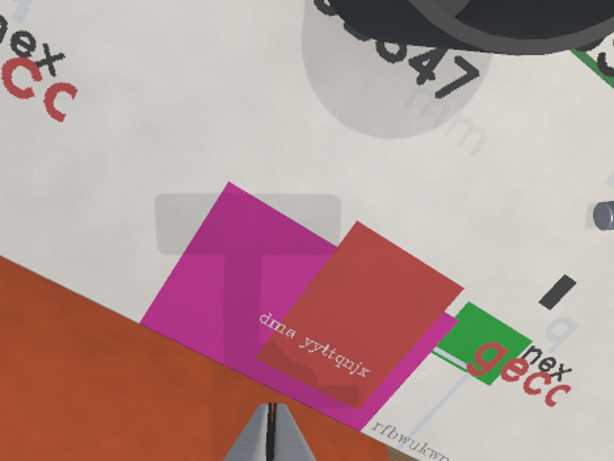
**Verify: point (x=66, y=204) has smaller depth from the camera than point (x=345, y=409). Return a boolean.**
true

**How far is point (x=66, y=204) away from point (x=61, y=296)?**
55.9 centimetres

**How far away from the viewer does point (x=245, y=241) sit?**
23.3 centimetres

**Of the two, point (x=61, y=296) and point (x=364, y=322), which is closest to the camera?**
point (x=364, y=322)

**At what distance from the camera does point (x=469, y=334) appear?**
26.1 centimetres

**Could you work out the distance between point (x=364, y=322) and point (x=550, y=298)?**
10.0 centimetres

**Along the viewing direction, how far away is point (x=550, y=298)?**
25.5 centimetres

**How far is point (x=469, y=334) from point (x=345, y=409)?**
8.2 centimetres

